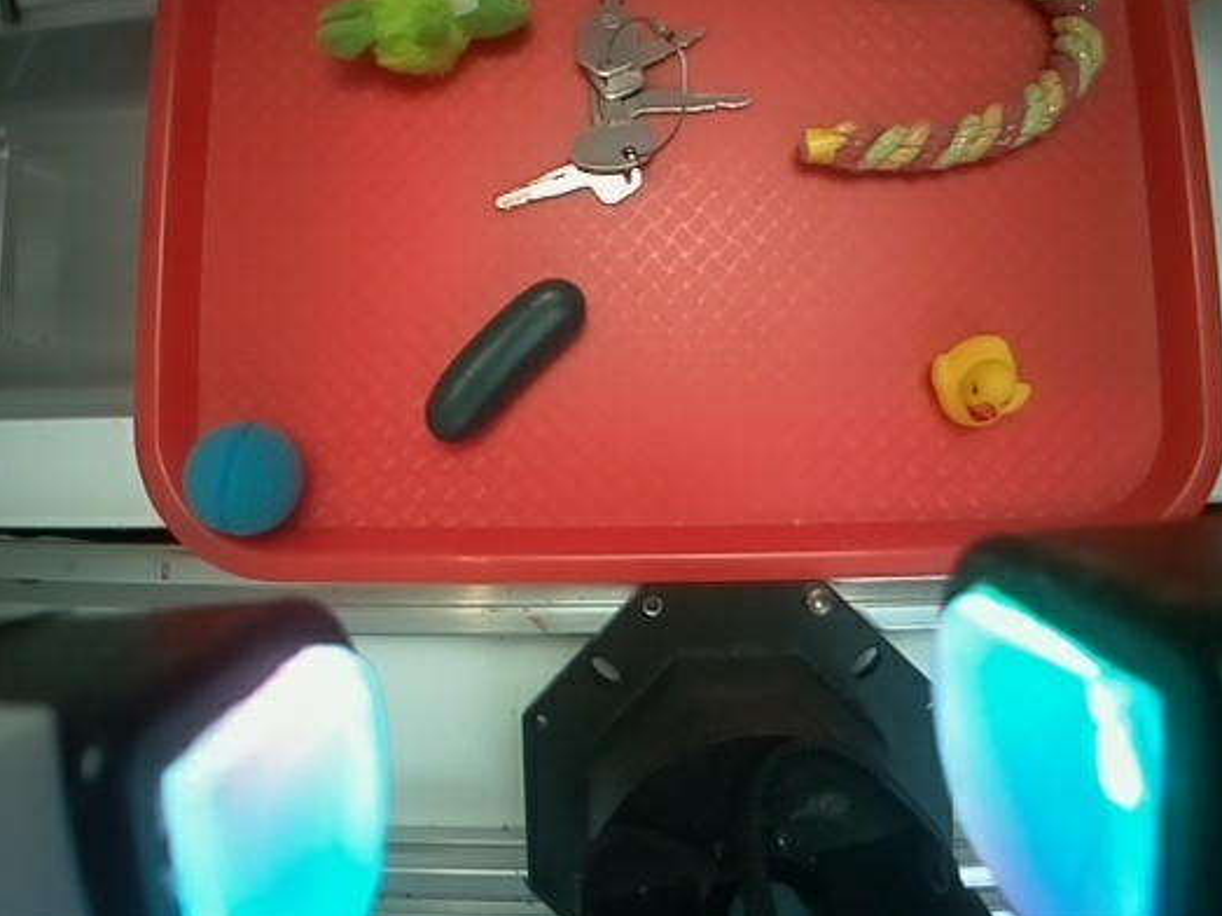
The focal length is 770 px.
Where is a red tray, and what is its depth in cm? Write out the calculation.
Location: (660, 508)
Edge pixels: (146, 193), (1206, 193)
Size in the image = 1206 - 146 = 1060 px
True size ≈ 41.7 cm
Distance = focal length * true size / size in the image = 770 * 41.7 / 1060 = 30.3 cm
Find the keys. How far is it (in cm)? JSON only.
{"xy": [627, 110], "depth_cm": 30.1}
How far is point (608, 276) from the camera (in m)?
0.30
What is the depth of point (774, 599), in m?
0.28
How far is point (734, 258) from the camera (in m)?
0.30
